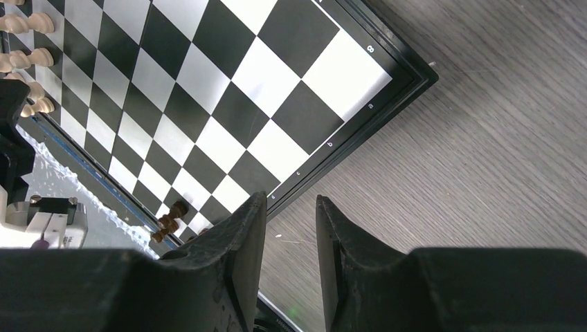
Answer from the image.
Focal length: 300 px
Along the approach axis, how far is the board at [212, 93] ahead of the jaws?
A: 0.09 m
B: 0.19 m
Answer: A: 0.09 m
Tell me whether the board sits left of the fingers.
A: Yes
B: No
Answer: A: Yes
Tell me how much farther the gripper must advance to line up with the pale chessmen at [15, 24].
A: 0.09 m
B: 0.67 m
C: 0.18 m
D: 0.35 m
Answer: C: 0.18 m
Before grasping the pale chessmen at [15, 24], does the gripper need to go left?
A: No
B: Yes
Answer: B: Yes
